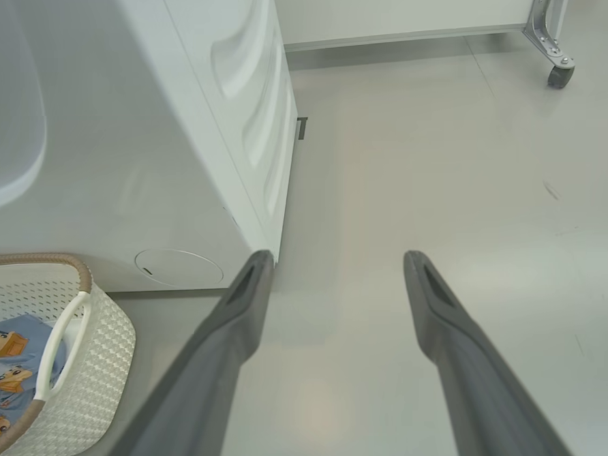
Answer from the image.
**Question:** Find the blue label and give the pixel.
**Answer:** not in the image

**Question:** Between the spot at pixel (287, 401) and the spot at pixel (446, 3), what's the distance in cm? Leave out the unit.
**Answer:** 89.9

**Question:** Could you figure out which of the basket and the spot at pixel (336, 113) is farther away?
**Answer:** spot at pixel (336, 113)

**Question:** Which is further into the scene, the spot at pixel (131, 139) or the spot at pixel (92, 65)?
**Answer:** spot at pixel (131, 139)

